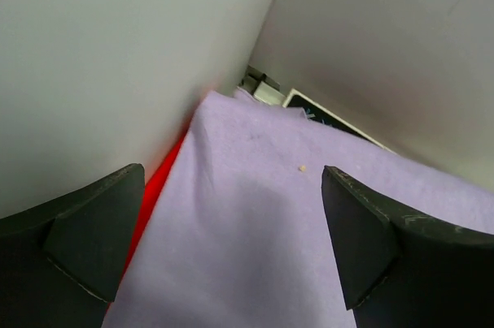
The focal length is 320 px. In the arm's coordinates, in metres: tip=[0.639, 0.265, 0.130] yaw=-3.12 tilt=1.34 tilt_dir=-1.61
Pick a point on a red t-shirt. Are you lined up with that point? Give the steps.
Red t-shirt: pixel (155, 191)
Spot straight below the gripper: (213, 199)
Error right in the image ≈ -0.035 m
Error up in the image ≈ 0.008 m
Image right, in the arm's axes = (cos(yaw), sin(yaw)) = (cos(-3.12), sin(-3.12)) = (-1.000, -0.022)
Image up, in the arm's axes = (-sin(yaw), cos(yaw)) = (0.022, -1.000)
Move = error right × image right + error up × image up = -0.035 × (-1.000, -0.022) + 0.008 × (0.022, -1.000) = (0.035, -0.007) m
Target = tip + move = (0.639, 0.265) + (0.035, -0.007) = (0.674, 0.258) m
Distance to move = √(0.035² + (-0.007)²) = 0.036 m
Lined up (within 0.02 m)? 0.036 ≥ 0.02, so no
